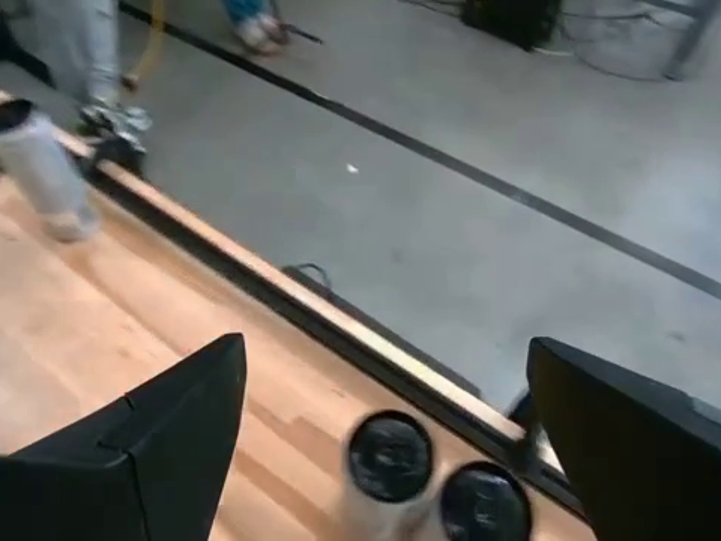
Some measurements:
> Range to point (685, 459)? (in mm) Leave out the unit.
65
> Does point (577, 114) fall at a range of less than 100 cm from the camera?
No
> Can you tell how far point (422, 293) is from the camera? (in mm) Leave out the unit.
1579
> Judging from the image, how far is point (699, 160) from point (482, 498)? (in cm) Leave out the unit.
233.4
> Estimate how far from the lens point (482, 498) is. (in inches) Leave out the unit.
10.6
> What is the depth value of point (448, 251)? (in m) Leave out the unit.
1.690
